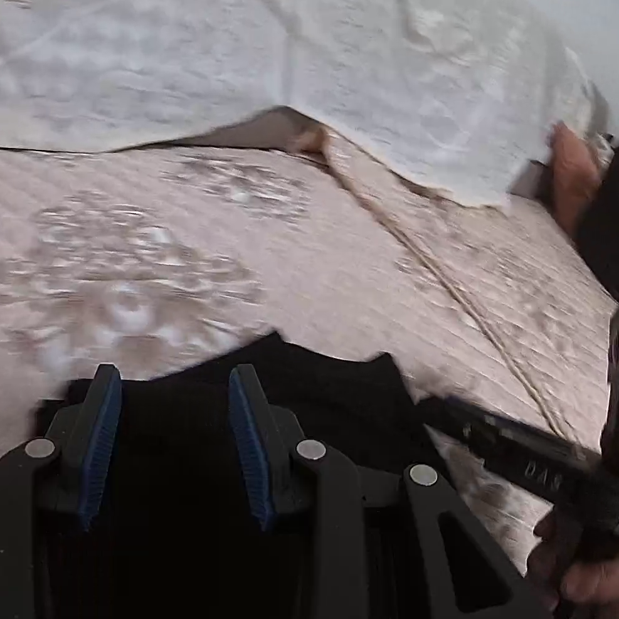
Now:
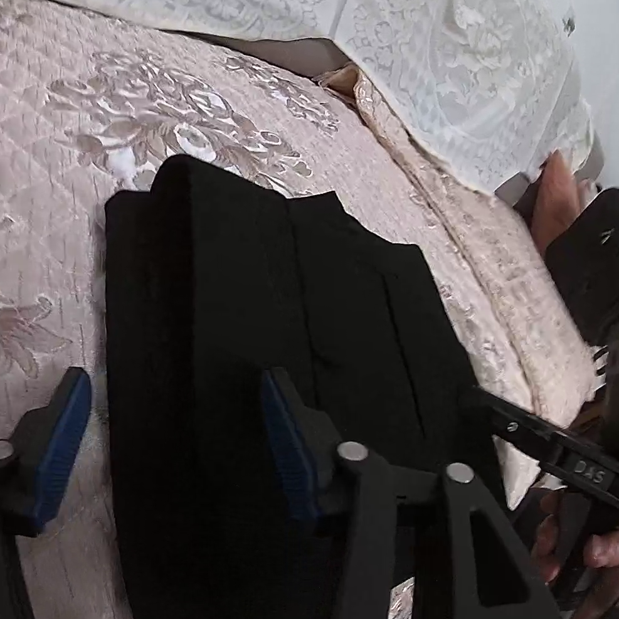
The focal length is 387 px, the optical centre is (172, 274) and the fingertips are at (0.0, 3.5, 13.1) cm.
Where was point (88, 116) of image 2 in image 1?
[24, 305]
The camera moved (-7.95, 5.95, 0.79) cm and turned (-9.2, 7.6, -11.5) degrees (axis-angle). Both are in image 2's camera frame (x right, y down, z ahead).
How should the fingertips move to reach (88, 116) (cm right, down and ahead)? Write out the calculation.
Match in image 1: (24, 305)
Lens distortion: large, but it has little effect on this depth
Corrected for the turn = (24, 305) rotated by (9.2, -7.6, 11.5) degrees = (-36, 205)
Shift in x = -36 - 88 = -124 px
Pixels from centre = -36 - 172 = -208 px
Depth = (focal length · move right - pixels from centre · move ahead) / shift = (387 · (-7.95) - (-208) · 0.79) / (-124) = (-3076.65 - (-164.32)) / (-124) = -2912.33 / (-124) = 23.5 cm
Right of the camera ≈ -5.5 cm
Down from the camera ≈ -10.4 cm
From the fingertips = (right, down, depth) - fingertips = (-5.5, -10.4, 23.5) - (0.0, 3.5, 13.1) = (-5.5, -13.9, 10.4) cm
Would the fingertips close on that exact spot? no
